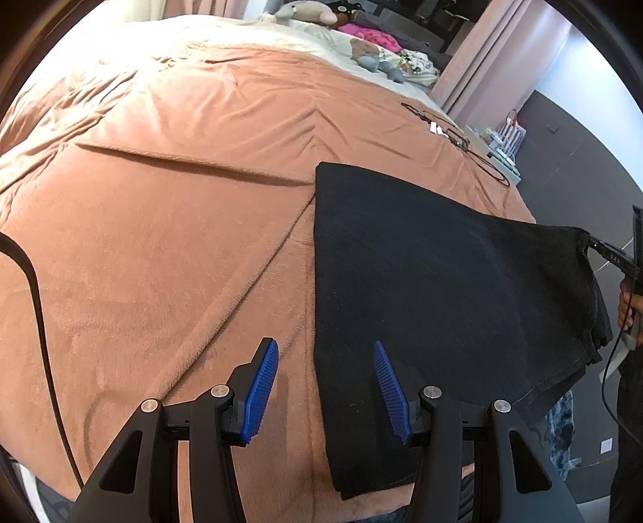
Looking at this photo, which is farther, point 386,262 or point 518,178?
point 518,178

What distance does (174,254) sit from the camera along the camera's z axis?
0.514 feet

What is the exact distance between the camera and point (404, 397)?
0.238 ft

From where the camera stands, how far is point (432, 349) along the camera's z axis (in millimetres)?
171

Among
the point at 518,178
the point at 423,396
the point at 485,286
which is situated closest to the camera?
the point at 423,396

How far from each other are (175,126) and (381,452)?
39.2 centimetres

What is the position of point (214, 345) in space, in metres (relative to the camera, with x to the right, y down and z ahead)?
(-0.063, 0.040, 0.136)

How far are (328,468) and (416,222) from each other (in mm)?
230

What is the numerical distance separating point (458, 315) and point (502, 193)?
0.527 meters

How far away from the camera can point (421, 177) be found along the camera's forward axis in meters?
0.340

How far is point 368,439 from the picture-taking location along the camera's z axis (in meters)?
0.126

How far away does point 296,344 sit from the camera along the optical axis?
15.5 cm

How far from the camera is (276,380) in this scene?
0.453ft

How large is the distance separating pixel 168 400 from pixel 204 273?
0.286 feet

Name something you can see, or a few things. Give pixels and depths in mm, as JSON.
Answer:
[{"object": "orange blanket", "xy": [160, 241], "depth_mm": 158}]

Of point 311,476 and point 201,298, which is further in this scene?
point 201,298

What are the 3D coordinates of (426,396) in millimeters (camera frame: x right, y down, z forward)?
(35, 39, 70)

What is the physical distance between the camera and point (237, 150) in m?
0.240
